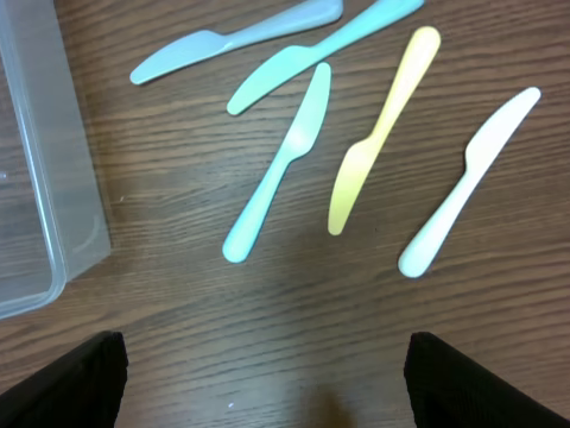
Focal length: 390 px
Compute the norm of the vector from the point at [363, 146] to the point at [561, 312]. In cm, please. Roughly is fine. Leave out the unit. 21
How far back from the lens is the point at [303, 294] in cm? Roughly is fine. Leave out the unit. 32
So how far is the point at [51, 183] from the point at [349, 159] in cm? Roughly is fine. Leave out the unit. 21
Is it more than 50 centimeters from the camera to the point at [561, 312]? no
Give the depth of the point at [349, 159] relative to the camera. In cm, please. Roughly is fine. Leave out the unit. 31
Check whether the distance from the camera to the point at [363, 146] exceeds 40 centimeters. no
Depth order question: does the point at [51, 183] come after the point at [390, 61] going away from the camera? no
